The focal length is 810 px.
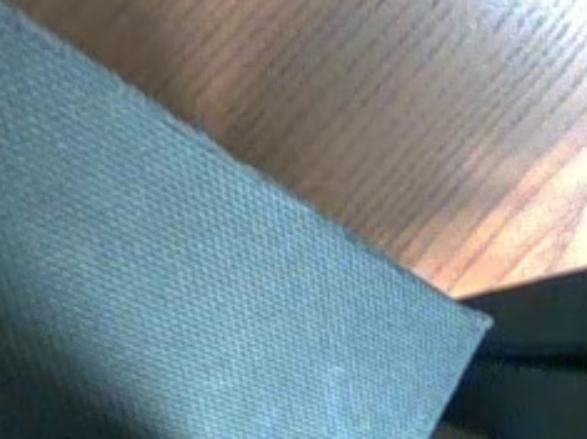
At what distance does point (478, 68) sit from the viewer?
0.760 feet

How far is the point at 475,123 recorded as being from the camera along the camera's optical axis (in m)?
0.24

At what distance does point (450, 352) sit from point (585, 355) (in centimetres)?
4.3

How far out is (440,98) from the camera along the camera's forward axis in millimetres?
225

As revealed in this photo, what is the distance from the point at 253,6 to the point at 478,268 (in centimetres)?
11.1

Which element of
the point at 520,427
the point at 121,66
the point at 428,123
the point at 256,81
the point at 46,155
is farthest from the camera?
the point at 428,123

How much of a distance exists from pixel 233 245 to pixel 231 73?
10.2 centimetres

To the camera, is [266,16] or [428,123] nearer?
[266,16]

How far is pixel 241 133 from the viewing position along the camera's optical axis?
0.619 feet

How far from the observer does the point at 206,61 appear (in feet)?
0.59

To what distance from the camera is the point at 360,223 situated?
217mm

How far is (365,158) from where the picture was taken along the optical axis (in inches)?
8.40

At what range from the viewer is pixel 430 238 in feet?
0.77

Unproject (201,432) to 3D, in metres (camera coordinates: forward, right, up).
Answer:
(0.088, -0.010, -0.024)

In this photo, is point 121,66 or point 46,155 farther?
point 121,66

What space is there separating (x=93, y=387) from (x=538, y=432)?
8.2cm

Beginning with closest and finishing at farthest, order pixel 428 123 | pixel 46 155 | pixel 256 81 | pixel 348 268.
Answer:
pixel 46 155, pixel 348 268, pixel 256 81, pixel 428 123

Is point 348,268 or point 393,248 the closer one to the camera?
point 348,268

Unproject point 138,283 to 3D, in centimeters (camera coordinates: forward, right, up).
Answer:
(8.2, -1.6, -0.7)

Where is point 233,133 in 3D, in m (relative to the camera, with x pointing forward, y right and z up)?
(0.187, -0.014, 0.019)

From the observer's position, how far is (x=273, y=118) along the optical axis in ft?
0.63

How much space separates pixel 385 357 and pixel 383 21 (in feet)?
0.40
